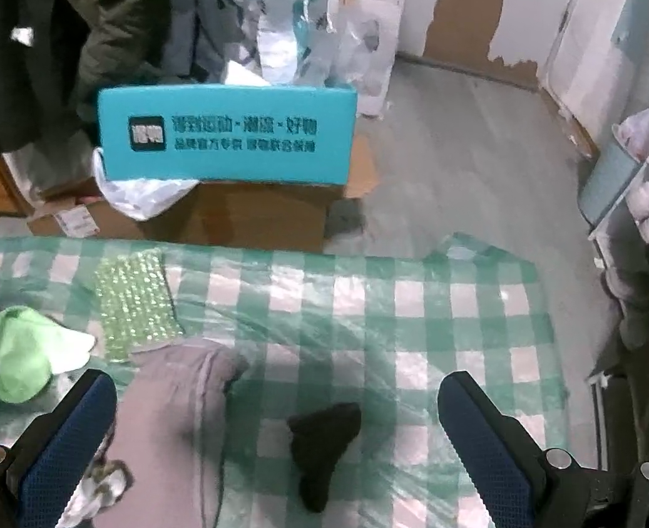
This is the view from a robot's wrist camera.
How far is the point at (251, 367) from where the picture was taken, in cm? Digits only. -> 33.5
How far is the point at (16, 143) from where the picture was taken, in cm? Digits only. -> 46.9
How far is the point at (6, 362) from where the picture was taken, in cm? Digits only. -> 24.5
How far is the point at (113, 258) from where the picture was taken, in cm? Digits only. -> 35.5
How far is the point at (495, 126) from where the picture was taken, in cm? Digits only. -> 123.8
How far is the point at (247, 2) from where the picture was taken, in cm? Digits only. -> 39.9
